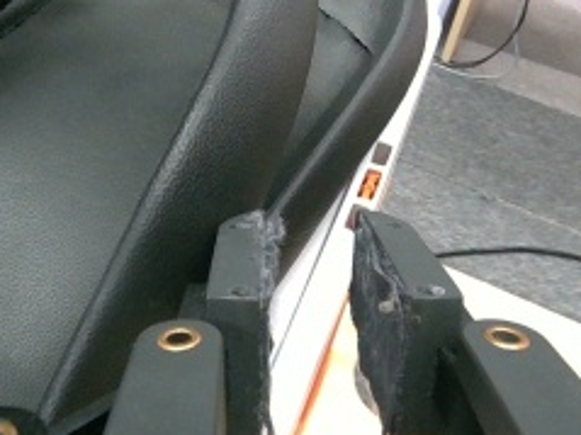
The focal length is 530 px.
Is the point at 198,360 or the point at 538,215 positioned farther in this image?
the point at 538,215

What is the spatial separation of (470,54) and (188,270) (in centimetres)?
164.2

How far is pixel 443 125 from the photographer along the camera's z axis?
1.37 m

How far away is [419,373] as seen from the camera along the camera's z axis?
0.261 feet

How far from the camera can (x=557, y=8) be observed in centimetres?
172.1

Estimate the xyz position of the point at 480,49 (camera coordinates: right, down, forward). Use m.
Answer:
(0.554, -0.491, 1.579)

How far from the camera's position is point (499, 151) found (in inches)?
51.99

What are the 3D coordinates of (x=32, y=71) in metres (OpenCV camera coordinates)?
(-0.085, -0.048, 0.171)

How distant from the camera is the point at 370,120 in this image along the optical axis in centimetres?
16.0

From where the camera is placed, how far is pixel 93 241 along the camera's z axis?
0.14 metres

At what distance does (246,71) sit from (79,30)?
0.363 ft

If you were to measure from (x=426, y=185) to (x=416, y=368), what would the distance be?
3.949 feet

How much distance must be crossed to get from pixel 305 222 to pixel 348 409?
17.8 cm

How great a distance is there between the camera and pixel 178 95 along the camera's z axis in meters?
0.17

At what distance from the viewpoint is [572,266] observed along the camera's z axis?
1126 millimetres

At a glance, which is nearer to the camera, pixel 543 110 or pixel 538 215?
pixel 538 215

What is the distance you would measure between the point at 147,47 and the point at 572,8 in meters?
1.91

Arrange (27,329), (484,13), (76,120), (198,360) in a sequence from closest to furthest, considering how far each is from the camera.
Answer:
(198,360) < (27,329) < (76,120) < (484,13)

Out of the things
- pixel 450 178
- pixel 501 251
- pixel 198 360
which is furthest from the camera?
pixel 450 178

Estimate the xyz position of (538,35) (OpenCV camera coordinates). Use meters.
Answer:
(0.744, -0.548, 1.625)

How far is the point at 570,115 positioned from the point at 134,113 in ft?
4.89

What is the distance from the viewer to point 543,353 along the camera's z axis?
6.9 centimetres

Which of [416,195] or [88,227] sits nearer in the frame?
[88,227]
